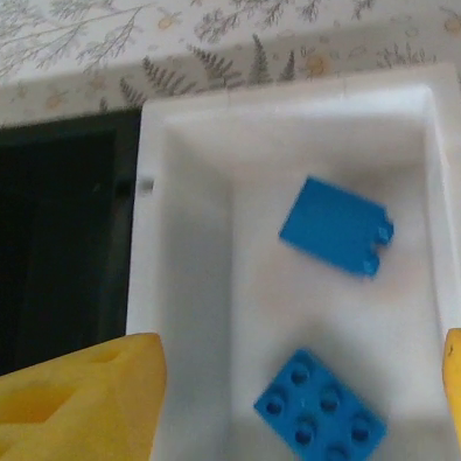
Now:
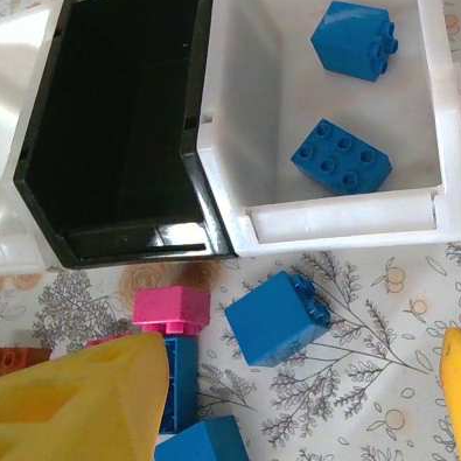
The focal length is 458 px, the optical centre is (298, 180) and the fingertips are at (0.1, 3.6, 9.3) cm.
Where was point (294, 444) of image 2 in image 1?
out of view
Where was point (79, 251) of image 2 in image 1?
out of view
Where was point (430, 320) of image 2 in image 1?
out of view
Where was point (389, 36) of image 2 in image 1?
[387, 238]
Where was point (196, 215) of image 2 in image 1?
out of view
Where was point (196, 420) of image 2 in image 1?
out of view
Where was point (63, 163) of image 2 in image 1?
out of view
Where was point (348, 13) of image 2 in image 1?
[331, 203]
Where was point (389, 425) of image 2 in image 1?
out of view
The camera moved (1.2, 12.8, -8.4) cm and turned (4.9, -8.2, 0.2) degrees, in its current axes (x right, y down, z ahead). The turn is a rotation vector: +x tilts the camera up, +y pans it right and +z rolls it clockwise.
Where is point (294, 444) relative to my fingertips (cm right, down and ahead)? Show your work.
Same point in image 1: out of view, so can't triangulate
Estimated depth ≈ 23.0 cm
Right of the camera = (x - centre x) × depth / focal length = (294 - 298) × 23.0 / 458 = -0.2 cm
Down from the camera = (y - centre y) × depth / focal length = (444 - 180) × 23.0 / 458 = 13.3 cm
From the fingertips = (right, down, depth) - fingertips = (-0.2, 13.3, 23.0) - (0.1, 3.6, 9.3) = (-0.3, 9.7, 13.7) cm
Would closing now pinch that exact spot? no
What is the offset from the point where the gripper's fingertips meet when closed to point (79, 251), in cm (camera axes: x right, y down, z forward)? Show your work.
Same point in image 1: out of view, so can't triangulate
Estimated depth ≈ 27.6 cm
Right of the camera = (x - centre x) × depth / focal length = (79 - 298) × 27.6 / 458 = -13.2 cm
Down from the camera = (y - centre y) × depth / focal length = (251 - 180) × 27.6 / 458 = 4.3 cm
From the fingertips = (right, down, depth) - fingertips = (-13.2, 4.3, 27.6) - (0.1, 3.6, 9.3) = (-13.3, 0.7, 18.3) cm
Would closing now pinch that exact spot? no
